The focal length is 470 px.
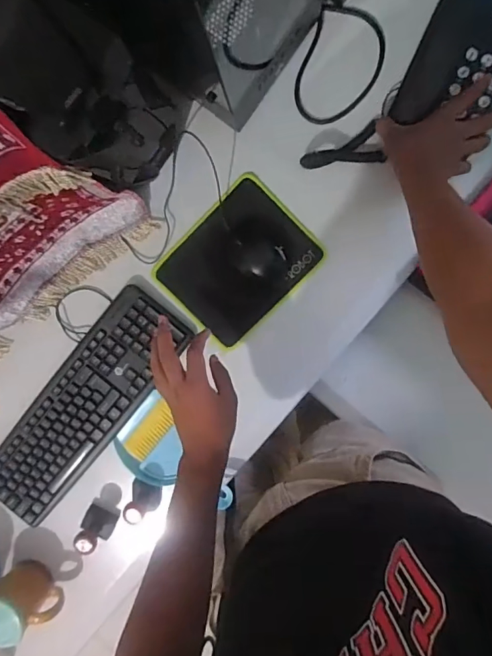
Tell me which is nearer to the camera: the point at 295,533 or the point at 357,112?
the point at 295,533

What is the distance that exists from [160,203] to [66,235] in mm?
154

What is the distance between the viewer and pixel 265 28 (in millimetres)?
628

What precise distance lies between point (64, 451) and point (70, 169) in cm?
45.7

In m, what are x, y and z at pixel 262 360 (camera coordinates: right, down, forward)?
(0.025, 0.050, 0.729)

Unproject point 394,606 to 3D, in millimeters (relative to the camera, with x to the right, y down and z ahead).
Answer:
(91, 170, 295)

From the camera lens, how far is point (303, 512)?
1.924 feet

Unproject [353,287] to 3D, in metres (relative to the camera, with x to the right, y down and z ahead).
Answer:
(0.162, -0.062, 0.712)

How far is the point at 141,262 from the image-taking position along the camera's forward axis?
0.719 meters

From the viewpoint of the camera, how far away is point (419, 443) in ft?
2.514

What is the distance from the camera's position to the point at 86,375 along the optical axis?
29.05 inches

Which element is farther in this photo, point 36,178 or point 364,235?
point 364,235

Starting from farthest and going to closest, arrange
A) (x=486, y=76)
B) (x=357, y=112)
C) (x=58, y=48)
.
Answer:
(x=357, y=112), (x=486, y=76), (x=58, y=48)

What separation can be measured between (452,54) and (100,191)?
19.46 inches

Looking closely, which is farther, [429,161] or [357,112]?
[357,112]

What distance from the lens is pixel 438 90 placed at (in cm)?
62.2

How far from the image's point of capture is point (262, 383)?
29.10 inches

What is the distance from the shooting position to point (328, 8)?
64.5cm

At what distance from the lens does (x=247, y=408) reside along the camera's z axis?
74.3cm

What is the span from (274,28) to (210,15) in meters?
0.120

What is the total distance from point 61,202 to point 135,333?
21.8 centimetres

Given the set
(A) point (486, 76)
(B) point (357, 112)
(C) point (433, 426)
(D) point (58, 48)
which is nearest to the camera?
(D) point (58, 48)

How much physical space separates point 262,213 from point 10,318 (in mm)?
426
